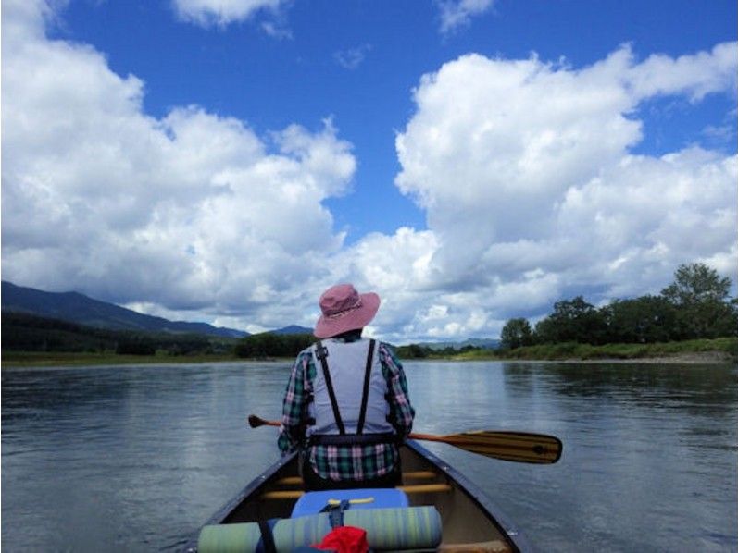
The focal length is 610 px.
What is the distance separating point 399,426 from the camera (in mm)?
4964

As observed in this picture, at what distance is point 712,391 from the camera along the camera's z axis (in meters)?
29.0

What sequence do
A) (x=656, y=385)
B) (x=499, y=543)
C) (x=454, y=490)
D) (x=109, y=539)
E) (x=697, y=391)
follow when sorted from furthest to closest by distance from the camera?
(x=656, y=385)
(x=697, y=391)
(x=109, y=539)
(x=454, y=490)
(x=499, y=543)

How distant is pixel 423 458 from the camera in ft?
25.3

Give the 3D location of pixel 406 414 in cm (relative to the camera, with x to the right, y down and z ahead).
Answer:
(31, 112, 491)

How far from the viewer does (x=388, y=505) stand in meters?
4.21

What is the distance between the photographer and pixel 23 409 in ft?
87.6

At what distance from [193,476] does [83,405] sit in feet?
61.0

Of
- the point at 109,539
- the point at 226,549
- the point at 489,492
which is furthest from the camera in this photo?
the point at 489,492

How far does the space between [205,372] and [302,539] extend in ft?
242

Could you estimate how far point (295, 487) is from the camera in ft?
22.6

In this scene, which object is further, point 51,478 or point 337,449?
point 51,478

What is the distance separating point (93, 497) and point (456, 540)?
8.05 metres

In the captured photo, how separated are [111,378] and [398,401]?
2246 inches

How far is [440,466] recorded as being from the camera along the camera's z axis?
6.78m

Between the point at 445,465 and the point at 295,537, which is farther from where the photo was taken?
the point at 445,465

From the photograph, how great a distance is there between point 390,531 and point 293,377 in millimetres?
1706

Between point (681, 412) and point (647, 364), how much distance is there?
56.7 meters

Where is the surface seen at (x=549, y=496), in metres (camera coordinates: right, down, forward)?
(3.16, 3.86, 10.60)

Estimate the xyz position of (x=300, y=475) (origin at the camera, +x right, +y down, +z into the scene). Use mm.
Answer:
(-839, 2446, 7410)

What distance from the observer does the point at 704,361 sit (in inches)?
2860

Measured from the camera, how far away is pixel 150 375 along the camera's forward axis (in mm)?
62793
